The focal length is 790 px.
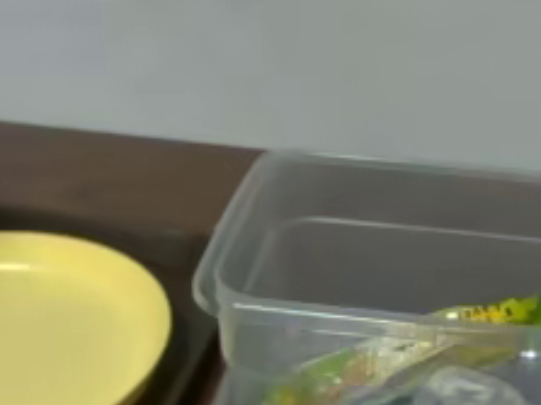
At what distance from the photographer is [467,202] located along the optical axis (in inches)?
13.96

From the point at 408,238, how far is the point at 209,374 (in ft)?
0.37

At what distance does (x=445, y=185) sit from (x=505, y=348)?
114 mm

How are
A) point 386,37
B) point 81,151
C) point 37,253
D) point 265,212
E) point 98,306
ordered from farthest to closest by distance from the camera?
point 81,151 > point 386,37 > point 37,253 > point 98,306 > point 265,212

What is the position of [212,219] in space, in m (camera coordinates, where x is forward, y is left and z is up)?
(0.523, 0.035, -0.012)

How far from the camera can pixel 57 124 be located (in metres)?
0.67

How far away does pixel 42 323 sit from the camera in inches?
16.12

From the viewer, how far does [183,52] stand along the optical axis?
614 mm

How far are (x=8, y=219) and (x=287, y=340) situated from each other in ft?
0.96

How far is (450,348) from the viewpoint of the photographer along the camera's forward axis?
0.861ft

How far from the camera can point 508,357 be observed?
25.9 cm

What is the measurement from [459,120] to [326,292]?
0.25m

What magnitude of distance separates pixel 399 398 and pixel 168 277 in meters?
0.20

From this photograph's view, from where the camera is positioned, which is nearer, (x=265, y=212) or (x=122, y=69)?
(x=265, y=212)

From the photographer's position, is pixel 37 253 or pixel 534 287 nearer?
pixel 534 287

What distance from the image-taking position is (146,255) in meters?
0.48

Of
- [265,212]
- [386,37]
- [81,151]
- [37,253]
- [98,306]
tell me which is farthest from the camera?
[81,151]

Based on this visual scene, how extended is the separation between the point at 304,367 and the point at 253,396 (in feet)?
0.09

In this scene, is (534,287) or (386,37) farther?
(386,37)

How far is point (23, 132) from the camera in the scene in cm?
65.6

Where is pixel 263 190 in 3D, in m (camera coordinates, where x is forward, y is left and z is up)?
(0.334, 0.002, 0.005)

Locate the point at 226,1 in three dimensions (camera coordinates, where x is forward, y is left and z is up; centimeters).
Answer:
(58.9, 2.8, 14.2)

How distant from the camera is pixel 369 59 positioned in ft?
1.90
